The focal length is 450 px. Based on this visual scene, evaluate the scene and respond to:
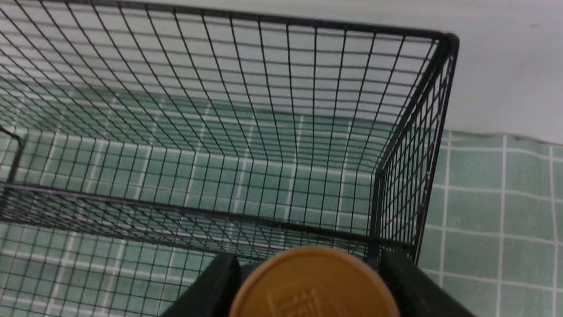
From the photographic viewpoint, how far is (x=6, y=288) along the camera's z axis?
1.399ft

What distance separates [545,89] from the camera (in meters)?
0.350

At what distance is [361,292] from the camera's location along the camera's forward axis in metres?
0.084

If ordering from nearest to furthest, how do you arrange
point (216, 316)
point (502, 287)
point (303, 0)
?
point (216, 316) → point (303, 0) → point (502, 287)

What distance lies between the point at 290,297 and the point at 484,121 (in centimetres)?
38.6

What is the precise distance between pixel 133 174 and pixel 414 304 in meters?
0.412

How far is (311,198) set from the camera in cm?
43.4

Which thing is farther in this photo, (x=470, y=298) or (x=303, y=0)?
(x=470, y=298)

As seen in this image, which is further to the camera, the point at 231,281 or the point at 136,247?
the point at 136,247

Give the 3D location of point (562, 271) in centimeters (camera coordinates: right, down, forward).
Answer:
(24.7, 10.0, 38.6)

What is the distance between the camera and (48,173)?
467mm

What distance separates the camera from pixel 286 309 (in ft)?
0.272

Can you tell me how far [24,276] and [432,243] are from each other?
1.263ft

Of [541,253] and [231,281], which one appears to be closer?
[231,281]

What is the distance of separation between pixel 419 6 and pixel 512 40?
7.0cm

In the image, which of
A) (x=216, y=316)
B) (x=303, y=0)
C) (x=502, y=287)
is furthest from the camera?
(x=502, y=287)

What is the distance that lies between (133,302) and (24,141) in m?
0.217

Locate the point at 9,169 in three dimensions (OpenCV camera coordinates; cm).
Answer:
(-28.3, 1.2, 47.5)

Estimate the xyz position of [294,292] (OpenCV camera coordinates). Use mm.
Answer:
(3, 25, 84)

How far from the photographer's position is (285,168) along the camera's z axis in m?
0.450

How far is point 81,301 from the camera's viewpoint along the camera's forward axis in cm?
41.7

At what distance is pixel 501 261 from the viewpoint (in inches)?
15.37
